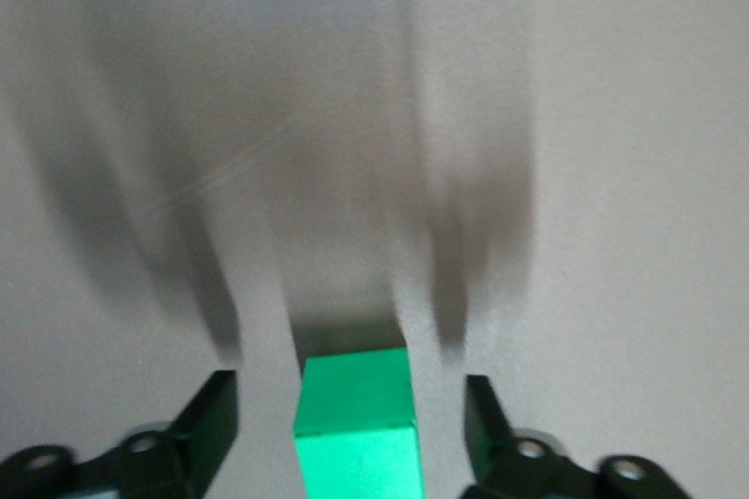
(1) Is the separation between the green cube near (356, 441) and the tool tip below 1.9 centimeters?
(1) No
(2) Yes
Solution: (1)
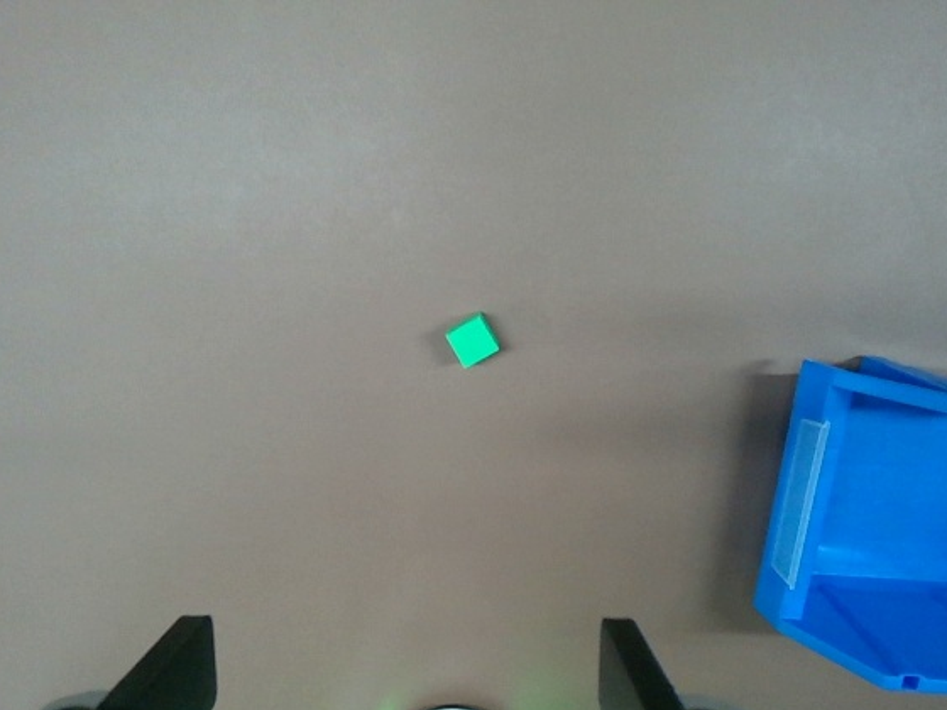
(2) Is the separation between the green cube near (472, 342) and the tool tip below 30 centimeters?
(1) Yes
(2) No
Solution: (2)
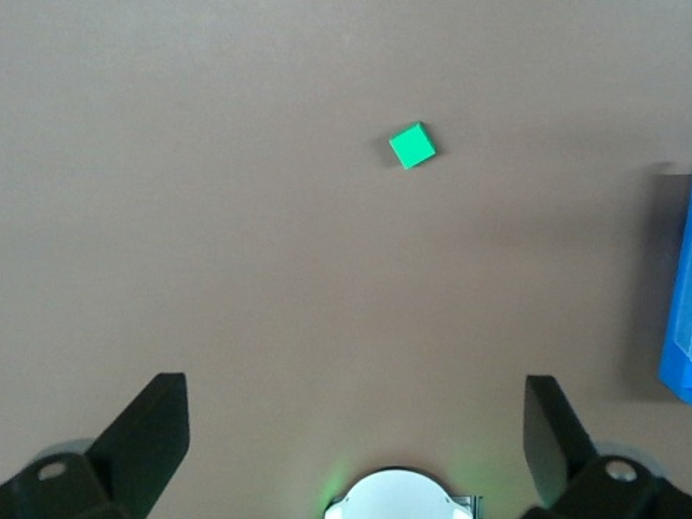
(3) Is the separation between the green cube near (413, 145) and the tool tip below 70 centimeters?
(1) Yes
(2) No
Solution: (1)
